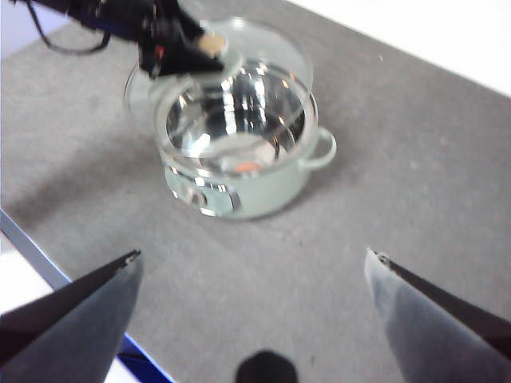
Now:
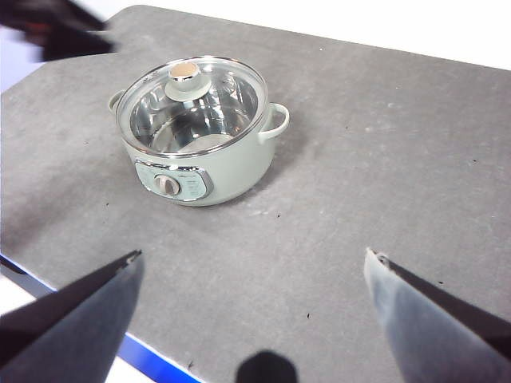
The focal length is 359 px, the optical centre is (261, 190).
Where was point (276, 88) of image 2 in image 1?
[324, 94]
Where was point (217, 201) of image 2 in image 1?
[241, 217]
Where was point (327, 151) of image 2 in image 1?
[365, 180]
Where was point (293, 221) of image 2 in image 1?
[315, 253]
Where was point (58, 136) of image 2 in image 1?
[89, 103]
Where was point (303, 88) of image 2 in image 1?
[353, 101]
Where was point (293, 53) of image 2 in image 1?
[349, 56]
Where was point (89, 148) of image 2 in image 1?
[119, 124]
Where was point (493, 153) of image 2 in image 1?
out of view
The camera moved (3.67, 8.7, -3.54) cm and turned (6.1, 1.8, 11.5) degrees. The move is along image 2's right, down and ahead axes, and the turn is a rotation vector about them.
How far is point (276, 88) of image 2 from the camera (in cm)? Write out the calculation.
In image 1: (324, 94)
Lens distortion: small
With the camera's turn undone = (324, 94) rotated by (-6.1, -1.8, -11.5) degrees = (295, 125)
Shift in y = 125 - 88 = 37 px
Pixels from centre = 125 - 190 = -65 px
Depth = (focal length * move down - pixels from centre * move ahead) / shift = (359 * 8.7 - (-65) * (-3.54)) / 37 = (3123.3 - 230.1) / 37 = 2893.2 / 37 = 78.2 cm
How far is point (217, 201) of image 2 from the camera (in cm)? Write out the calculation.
In image 1: (241, 217)
Lens distortion: small
With the camera's turn undone = (241, 217) rotated by (-6.1, -1.8, -11.5) degrees = (239, 260)
Shift in y = 260 - 201 = 59 px
Pixels from centre = 260 - 190 = 70 px
Depth = (focal length * move down - pixels from centre * move ahead) / shift = (359 * 8.7 - 70 * (-3.54)) / 59 = (3123.3 - (-247.8)) / 59 = 3371.1 / 59 = 57.1 cm
